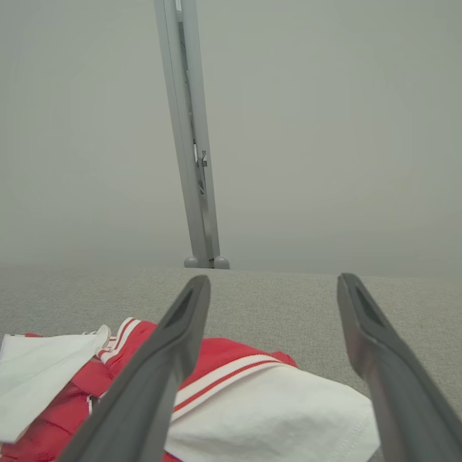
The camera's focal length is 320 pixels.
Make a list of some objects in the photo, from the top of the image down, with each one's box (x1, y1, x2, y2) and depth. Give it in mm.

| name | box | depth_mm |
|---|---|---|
| metal frame post | [154, 0, 212, 268] | 607 |
| metal frame post | [182, 0, 230, 269] | 588 |

